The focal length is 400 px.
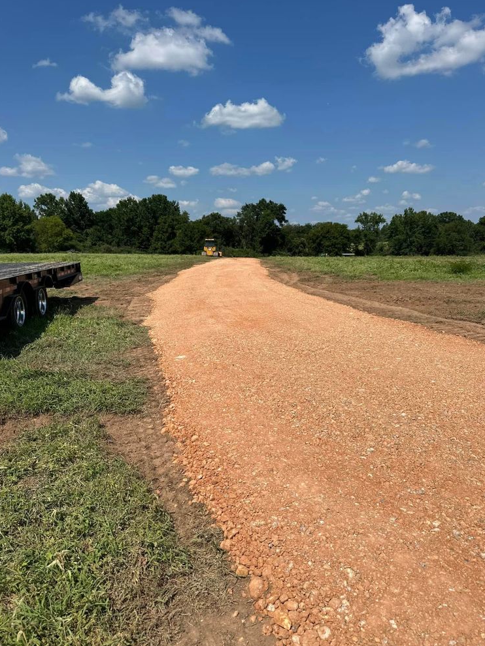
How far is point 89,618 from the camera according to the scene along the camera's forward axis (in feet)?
8.23

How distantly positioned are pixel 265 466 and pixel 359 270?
2216 centimetres

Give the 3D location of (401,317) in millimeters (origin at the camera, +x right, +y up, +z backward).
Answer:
(4386, 154, -11030)

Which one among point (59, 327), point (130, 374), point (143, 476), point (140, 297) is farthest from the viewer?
point (140, 297)

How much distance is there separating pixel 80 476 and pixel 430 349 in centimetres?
657

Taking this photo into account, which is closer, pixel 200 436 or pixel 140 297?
pixel 200 436

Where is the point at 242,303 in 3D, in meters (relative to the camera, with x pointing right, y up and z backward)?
(0.01, 0.66, -13.09)

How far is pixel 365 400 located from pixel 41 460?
3.97 metres

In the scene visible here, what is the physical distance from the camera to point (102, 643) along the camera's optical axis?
7.86 ft

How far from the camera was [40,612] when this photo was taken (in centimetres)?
253

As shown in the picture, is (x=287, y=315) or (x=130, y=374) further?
(x=287, y=315)

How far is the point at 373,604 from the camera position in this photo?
2.56m

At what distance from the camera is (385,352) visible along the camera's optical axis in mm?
7529

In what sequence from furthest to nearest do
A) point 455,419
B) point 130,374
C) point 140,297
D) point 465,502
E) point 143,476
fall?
point 140,297, point 130,374, point 455,419, point 143,476, point 465,502

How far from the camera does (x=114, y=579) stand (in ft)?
9.12

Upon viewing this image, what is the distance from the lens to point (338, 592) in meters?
2.64

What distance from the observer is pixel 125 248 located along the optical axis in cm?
7682

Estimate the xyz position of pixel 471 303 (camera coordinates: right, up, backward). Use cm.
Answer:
(732, 64, -1274)

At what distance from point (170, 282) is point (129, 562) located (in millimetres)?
19325

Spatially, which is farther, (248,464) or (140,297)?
(140,297)

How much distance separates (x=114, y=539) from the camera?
10.1 ft

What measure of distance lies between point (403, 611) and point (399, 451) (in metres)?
1.84

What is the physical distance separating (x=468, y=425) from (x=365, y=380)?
1.64 meters
